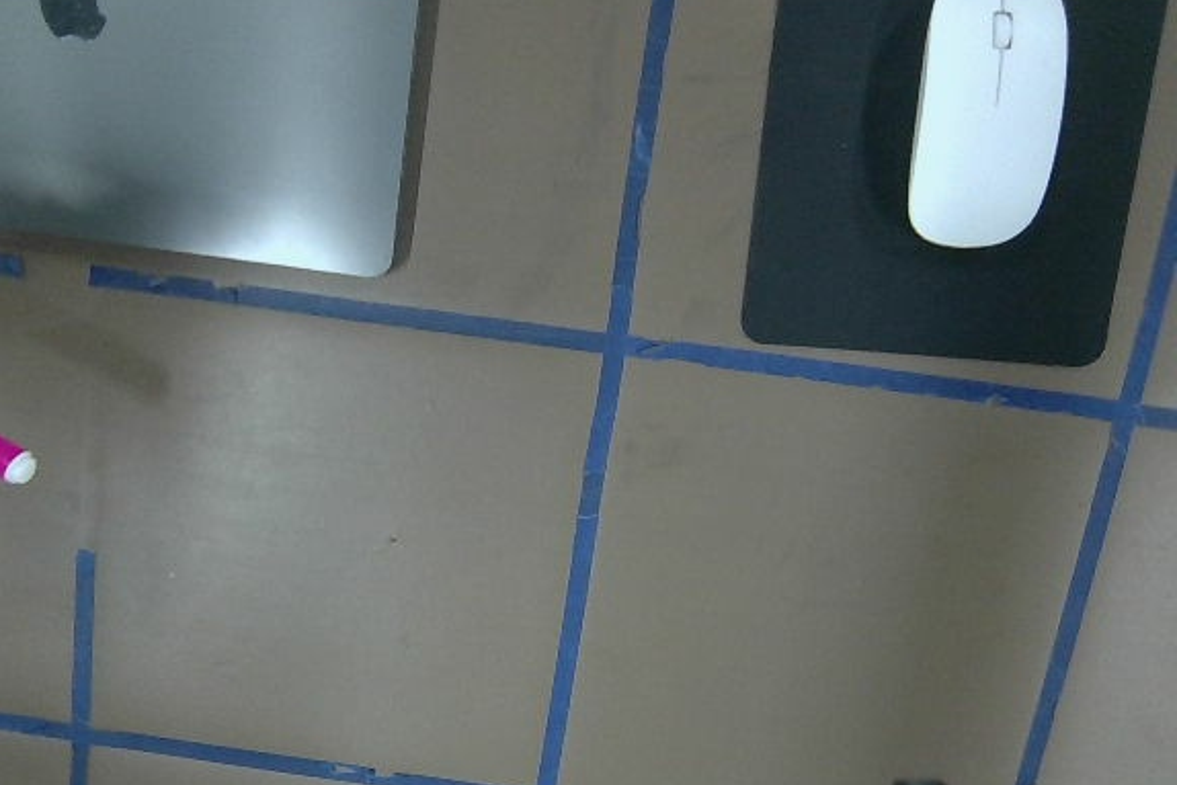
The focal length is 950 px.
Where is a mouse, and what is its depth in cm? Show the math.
Pixel: (993, 87)
Edges: (919, 102), (1060, 118)
Size in the image = √((1060 - 919)² + (118 - 102)²) = 142 px
Real size ≈ 5.9 cm
Distance = focal length · real size / size in the image = 950 · 5.9 / 142 = 39.5 cm
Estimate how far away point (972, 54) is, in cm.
38.8
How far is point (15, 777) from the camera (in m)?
0.504
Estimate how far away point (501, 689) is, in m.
0.481
